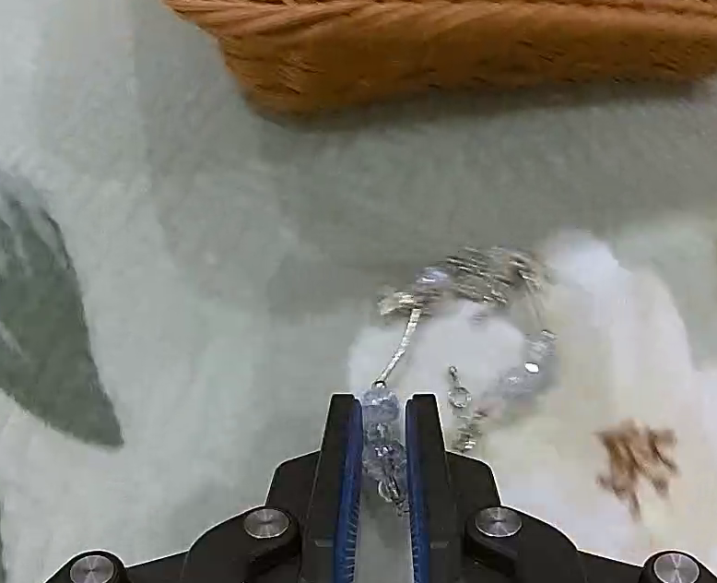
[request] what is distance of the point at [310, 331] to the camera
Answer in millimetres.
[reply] roughly 146mm
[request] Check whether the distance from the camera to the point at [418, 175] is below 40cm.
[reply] yes
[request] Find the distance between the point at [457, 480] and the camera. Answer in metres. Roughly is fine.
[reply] roughly 0.09m
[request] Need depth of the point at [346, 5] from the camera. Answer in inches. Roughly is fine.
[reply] roughly 5in
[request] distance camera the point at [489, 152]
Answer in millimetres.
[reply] roughly 187mm
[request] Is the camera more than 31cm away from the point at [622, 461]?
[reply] no
